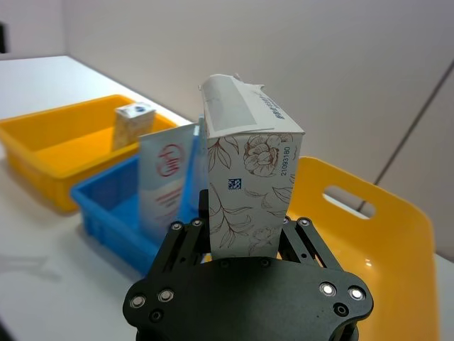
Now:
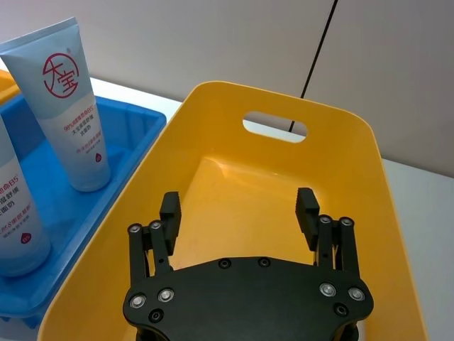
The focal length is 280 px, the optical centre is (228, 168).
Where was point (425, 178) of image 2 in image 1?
out of view
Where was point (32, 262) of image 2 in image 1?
hidden
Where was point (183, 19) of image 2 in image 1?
[295, 111]
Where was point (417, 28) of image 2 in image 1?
out of view
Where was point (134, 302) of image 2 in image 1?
on the gripper
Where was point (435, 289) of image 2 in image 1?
out of view
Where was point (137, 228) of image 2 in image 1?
on the gripper
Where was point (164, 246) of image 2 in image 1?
on the gripper
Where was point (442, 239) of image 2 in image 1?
out of view
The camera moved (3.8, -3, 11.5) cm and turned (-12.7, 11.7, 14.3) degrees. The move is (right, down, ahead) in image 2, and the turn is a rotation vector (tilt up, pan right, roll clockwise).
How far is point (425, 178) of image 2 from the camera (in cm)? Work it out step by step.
Match in image 1: out of view, so can't triangulate
Depth by eye ≈ 38.5 cm
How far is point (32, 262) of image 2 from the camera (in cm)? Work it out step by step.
Match in image 1: hidden, so can't triangulate
Depth by eye ≈ 24.5 cm
